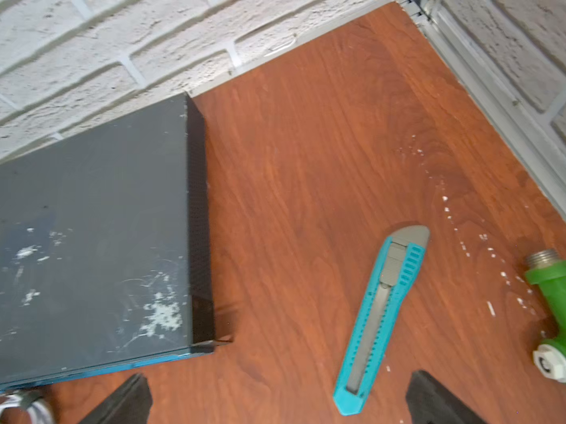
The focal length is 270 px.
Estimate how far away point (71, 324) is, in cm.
26.8
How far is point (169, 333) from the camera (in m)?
0.235
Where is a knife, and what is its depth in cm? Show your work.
Position in the image: (378, 316)
Opposite edges: (359, 312), (394, 324)
Size in the image = sqrt((394 - 359)^2 + (324 - 312)^2) = 37 px
True size: about 3.0 cm
Depth = focal length * true size / size in the image = 270 * 3.0 / 37 = 21.9 cm
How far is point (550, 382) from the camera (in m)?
0.193
